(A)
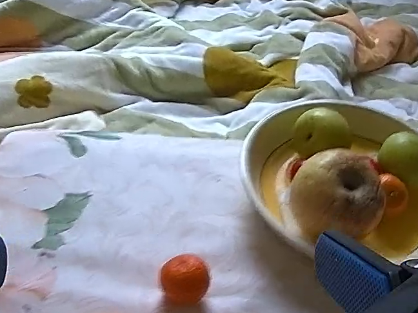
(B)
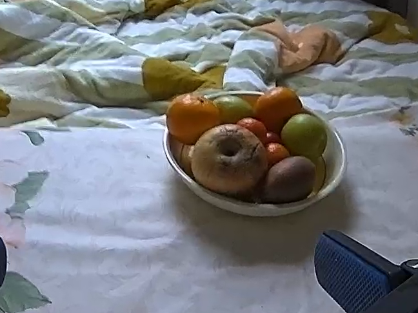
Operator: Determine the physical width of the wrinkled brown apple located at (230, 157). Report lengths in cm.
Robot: The physical width of the wrinkled brown apple located at (230, 157) comes out to 7.7 centimetres.
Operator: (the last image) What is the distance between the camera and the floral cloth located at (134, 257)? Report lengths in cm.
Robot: Seen from the camera, the floral cloth located at (134, 257) lies at a depth of 42.0 centimetres.
